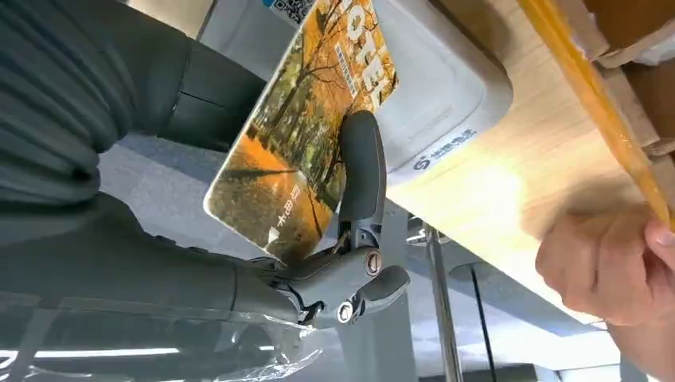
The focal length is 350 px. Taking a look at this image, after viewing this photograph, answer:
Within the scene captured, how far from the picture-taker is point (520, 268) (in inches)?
13.69

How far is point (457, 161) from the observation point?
0.743ft

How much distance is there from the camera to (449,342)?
55.75 inches

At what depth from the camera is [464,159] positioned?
224 millimetres

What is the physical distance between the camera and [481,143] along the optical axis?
0.213 m

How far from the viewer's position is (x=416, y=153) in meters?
0.185

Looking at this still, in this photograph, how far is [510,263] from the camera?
0.340 metres

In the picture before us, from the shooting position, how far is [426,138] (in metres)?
0.177
